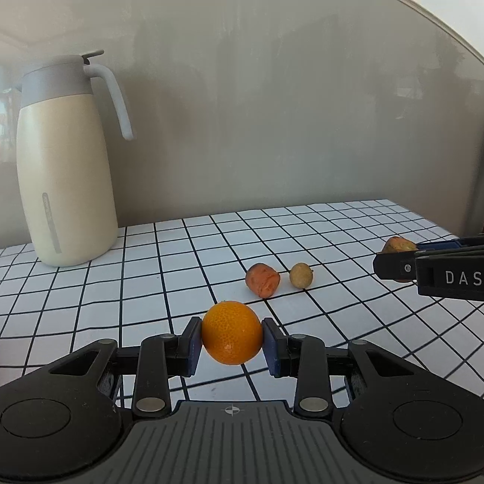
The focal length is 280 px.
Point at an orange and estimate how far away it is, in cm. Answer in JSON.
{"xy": [231, 328], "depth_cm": 13.5}
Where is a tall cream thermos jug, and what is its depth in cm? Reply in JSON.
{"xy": [64, 175], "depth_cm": 27.6}
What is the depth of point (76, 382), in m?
0.064
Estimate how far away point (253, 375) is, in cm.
19.7
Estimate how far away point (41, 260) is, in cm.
32.2
